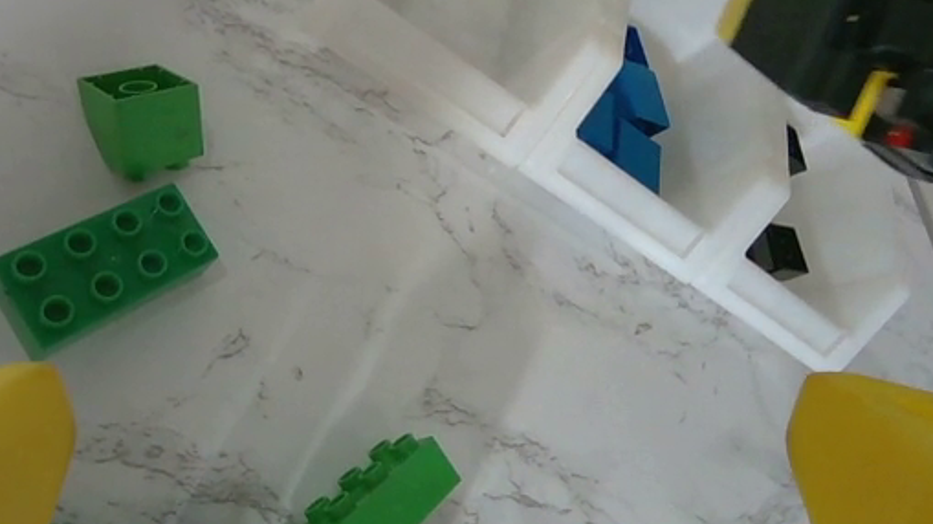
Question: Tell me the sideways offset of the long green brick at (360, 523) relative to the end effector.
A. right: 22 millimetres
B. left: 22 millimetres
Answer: B. left: 22 millimetres

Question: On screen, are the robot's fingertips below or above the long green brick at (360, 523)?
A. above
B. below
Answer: A. above

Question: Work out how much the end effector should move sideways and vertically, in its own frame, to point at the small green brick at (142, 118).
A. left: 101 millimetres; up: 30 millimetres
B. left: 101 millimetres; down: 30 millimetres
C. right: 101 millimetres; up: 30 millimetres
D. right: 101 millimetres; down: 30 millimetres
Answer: B. left: 101 millimetres; down: 30 millimetres

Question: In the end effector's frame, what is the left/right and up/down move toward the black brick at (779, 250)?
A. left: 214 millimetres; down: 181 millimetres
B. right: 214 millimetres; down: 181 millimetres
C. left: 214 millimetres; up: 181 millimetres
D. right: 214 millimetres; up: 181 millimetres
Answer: B. right: 214 millimetres; down: 181 millimetres

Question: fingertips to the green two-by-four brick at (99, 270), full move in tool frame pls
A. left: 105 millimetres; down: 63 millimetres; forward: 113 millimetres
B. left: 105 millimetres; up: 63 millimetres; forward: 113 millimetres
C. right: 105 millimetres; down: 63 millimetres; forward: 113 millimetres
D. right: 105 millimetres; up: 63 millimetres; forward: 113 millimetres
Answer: A. left: 105 millimetres; down: 63 millimetres; forward: 113 millimetres

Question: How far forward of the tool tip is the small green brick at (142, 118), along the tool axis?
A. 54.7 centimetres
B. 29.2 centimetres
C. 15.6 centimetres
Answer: C. 15.6 centimetres

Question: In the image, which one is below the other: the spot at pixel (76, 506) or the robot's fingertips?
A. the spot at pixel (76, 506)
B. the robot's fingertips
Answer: A. the spot at pixel (76, 506)

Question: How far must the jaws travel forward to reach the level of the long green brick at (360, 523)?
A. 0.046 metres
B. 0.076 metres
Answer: B. 0.076 metres

